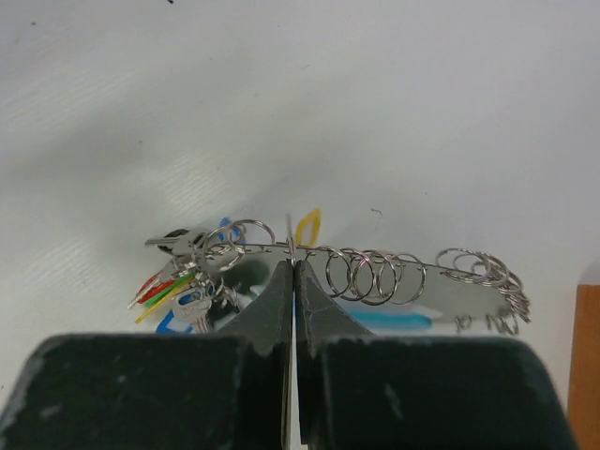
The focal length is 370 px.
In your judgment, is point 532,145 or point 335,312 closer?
point 335,312

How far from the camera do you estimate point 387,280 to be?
0.27 meters

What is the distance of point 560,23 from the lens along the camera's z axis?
0.30m

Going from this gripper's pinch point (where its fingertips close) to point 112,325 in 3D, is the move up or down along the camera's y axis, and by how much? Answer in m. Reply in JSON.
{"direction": "down", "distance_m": 0.051}

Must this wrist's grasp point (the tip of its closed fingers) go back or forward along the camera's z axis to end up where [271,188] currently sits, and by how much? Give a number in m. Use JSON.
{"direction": "forward", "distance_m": 0.117}

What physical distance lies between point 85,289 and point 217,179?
11.6 cm

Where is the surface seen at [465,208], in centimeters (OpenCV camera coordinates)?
(12.7, -1.3, 27.9)

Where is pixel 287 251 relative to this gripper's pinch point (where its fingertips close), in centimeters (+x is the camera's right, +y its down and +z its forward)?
(-0.7, 0.1, 11.0)

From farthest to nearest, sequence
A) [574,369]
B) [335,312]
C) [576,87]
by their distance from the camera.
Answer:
[576,87], [574,369], [335,312]

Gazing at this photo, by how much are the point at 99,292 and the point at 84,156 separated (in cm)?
9.6

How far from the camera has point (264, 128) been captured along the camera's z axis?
0.886 feet

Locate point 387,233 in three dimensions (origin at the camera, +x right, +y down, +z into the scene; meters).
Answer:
(0.065, 0.006, 0.271)

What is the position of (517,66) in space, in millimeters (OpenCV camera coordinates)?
(178, -131, 295)

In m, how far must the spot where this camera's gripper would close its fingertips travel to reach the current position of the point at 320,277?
0.12

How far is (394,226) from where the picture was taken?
272mm

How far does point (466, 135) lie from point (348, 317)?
24.8 centimetres

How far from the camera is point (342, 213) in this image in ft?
0.88

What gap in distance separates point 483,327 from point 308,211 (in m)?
0.16

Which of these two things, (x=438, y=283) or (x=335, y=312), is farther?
(x=438, y=283)

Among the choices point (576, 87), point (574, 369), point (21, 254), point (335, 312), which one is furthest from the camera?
point (576, 87)

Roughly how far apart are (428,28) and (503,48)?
6.5cm

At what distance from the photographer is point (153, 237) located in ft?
0.84

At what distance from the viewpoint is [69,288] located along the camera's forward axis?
24.6cm

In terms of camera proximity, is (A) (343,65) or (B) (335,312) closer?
(B) (335,312)

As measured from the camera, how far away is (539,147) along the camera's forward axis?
0.951 feet

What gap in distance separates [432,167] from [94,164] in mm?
248

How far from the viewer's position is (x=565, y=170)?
29.0 centimetres
